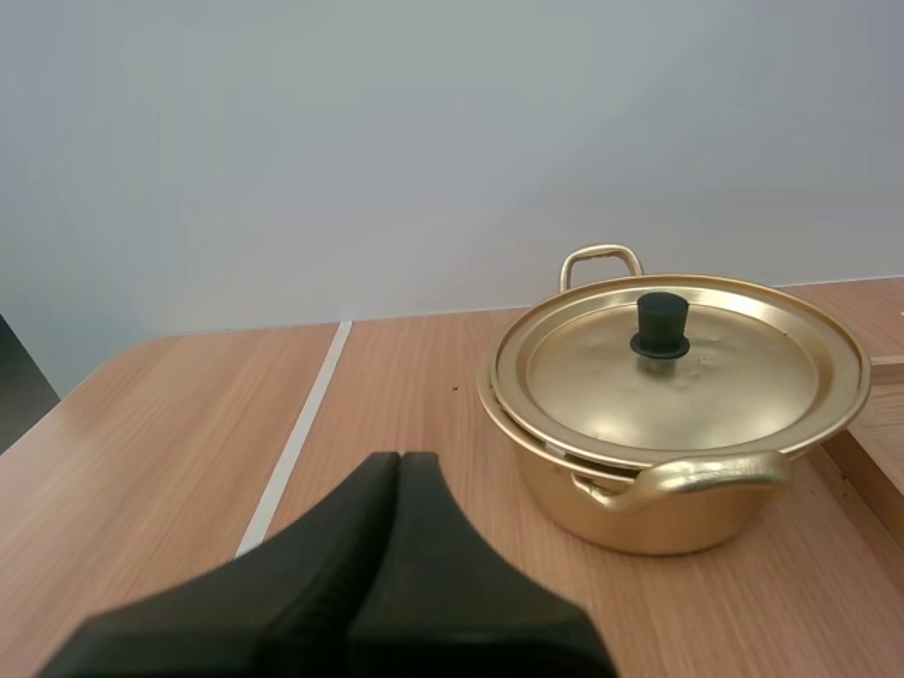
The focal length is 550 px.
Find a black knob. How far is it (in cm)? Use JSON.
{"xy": [660, 322], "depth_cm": 25.4}
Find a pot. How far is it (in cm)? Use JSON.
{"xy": [664, 425], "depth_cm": 22.5}
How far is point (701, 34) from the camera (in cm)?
36.7
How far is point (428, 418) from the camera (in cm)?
36.9
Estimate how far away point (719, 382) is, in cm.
24.5
